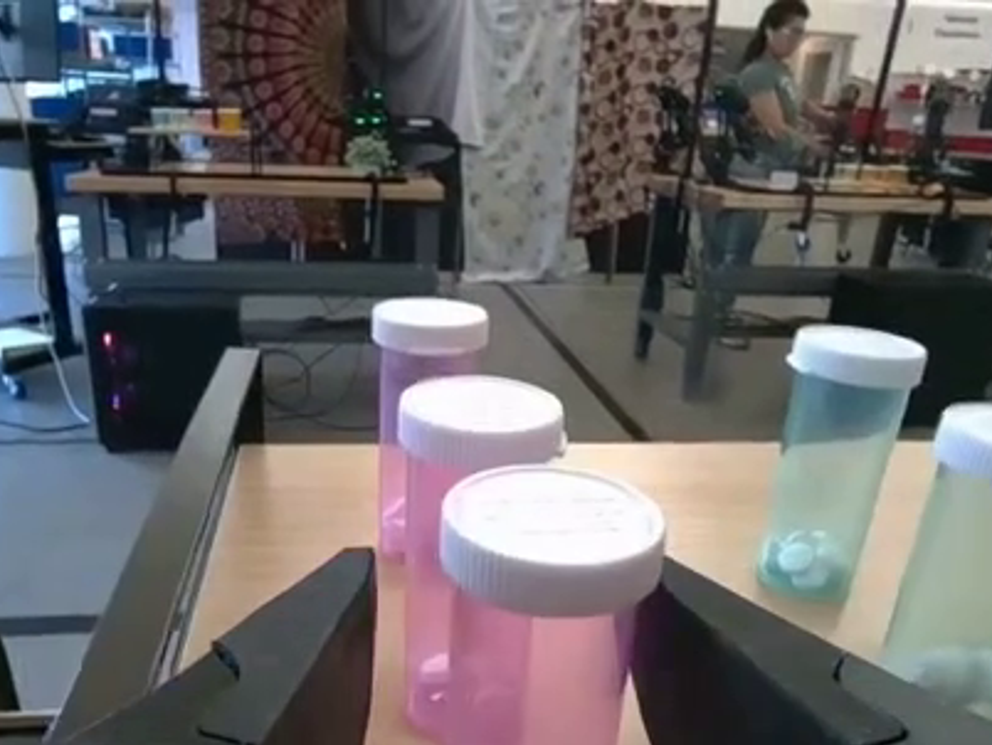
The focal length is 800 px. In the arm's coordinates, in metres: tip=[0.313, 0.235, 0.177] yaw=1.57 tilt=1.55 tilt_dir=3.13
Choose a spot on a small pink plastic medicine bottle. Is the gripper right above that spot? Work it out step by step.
Small pink plastic medicine bottle: pixel (549, 667)
Going straight down, the gripper lands at: (515, 589)
Offset right in the picture ≈ 0.001 m
Offset up in the picture ≈ -0.022 m
Picture right, in the arm's axes = (cos(yaw), sin(yaw)) = (cos(1.57), sin(1.57)) = (0.001, 1.000)
Picture up, in the arm's axes = (-sin(yaw), cos(yaw)) = (-1.000, 0.001)
Move = offset right × picture right + offset up × picture up = 0.001 × (0.001, 1.000) + (-0.022) × (-1.000, 0.001) = (0.022, 0.001) m
Target = tip + move = (0.313, 0.235) + (0.022, 0.001) = (0.335, 0.236) m
Distance to move = √(0.022² + 0.001²) = 0.022 m
Lined up (within 0.02 m)? 0.022 ≥ 0.02, so no
